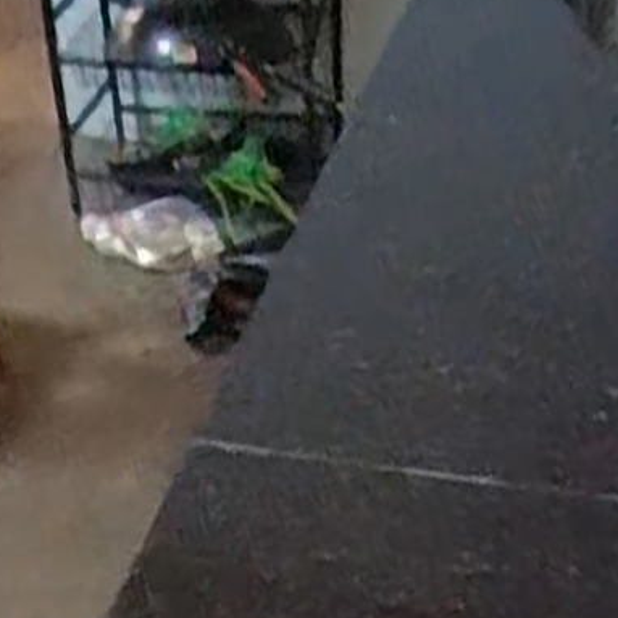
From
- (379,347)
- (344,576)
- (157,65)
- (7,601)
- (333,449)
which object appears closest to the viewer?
(344,576)

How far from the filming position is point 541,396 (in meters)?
0.827

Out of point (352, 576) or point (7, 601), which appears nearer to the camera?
point (352, 576)

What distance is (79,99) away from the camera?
2490 mm

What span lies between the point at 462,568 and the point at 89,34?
6.452 ft

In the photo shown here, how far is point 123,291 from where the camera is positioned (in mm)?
2253

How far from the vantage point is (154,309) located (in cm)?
222.3

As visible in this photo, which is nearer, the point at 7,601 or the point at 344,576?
the point at 344,576

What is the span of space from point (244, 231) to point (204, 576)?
1467 mm

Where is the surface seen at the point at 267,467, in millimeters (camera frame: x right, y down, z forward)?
(-26, 98, 799)

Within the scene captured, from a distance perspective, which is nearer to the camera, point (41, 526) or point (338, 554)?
point (338, 554)

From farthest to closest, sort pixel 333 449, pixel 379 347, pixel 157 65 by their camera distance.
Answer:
1. pixel 157 65
2. pixel 379 347
3. pixel 333 449

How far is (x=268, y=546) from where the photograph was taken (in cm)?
73.4

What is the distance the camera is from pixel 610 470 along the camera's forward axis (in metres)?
0.773

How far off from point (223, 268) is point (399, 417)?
4.401 feet

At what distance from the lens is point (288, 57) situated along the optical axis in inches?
92.52

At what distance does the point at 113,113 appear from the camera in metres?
2.511

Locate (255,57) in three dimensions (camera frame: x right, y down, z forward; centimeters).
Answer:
(-9.5, -44.5, 234.2)

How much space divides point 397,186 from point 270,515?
1.098 feet

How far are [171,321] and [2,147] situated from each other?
670 mm

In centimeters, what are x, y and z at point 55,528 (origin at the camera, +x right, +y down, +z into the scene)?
(-35.4, 30.6, 179.3)

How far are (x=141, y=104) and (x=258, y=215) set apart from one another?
436mm

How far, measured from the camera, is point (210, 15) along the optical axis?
227.1 centimetres
